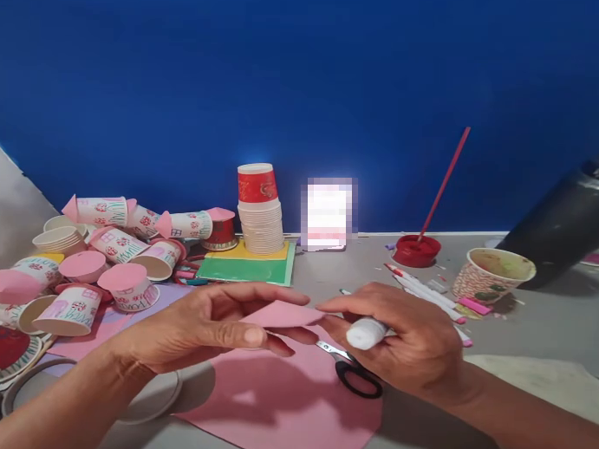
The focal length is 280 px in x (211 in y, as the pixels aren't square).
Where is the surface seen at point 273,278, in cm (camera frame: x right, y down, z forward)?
(-4.6, 13.0, 49.3)

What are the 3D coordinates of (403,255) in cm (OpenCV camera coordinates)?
(16.7, 6.9, 49.5)

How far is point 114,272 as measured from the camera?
34.4 cm

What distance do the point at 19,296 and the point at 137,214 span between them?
221 millimetres

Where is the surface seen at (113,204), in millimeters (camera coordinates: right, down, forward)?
(-290, -43, 393)

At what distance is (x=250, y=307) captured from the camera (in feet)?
0.76

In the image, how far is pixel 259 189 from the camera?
0.43 meters

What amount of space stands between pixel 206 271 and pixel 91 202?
232 mm

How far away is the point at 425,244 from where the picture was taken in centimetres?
51.0

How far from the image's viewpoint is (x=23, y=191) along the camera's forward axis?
1.352 ft

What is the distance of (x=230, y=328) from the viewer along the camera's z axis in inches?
6.76

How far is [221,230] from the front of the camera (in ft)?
1.57

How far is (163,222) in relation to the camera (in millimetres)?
430

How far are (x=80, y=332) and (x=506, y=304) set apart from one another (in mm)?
579

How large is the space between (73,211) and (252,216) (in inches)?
10.79

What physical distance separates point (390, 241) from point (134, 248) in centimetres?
45.4

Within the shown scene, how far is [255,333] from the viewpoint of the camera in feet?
0.55

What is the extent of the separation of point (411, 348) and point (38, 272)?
44.1 cm
